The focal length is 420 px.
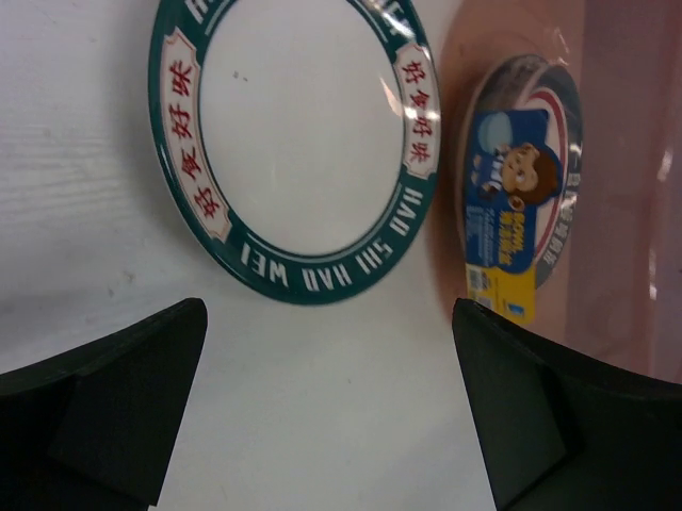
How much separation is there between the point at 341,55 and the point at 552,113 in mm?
127

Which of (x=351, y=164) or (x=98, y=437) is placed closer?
(x=98, y=437)

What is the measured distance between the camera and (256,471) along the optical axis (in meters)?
0.237

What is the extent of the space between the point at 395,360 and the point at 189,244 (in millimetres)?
188

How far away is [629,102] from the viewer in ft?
1.517

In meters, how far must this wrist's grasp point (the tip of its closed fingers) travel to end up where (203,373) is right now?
0.094

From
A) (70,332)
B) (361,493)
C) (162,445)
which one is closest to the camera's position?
(162,445)

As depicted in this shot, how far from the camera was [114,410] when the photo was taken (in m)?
0.090

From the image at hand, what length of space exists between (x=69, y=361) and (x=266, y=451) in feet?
0.586

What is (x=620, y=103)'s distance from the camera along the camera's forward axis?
46.9 cm

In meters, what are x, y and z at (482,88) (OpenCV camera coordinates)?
(0.094, -0.117, 0.281)

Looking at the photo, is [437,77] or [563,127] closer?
[563,127]

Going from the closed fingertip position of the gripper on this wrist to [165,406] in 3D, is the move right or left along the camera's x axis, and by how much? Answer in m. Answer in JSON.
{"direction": "left", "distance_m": 0.044}

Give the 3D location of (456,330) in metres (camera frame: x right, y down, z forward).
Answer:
(0.039, 0.024, 0.146)

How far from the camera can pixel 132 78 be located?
0.165 meters

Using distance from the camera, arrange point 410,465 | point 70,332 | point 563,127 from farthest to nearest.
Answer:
point 410,465
point 563,127
point 70,332

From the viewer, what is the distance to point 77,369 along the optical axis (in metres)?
0.083

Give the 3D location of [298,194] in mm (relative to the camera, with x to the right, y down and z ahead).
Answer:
(-25, -37, 232)

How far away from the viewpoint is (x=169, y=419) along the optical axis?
0.118m

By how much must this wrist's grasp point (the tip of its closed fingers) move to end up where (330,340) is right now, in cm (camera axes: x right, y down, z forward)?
(-0.3, 3.4, 11.7)

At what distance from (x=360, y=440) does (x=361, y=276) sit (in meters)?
0.130

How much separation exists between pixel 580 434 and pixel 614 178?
515mm

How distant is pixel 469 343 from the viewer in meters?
0.129

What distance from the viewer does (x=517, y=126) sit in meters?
0.250

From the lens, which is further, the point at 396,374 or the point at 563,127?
the point at 396,374

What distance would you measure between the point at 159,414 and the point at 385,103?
8.95 inches

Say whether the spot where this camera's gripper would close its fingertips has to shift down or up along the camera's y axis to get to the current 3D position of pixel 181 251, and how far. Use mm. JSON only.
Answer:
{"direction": "up", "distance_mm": 21}
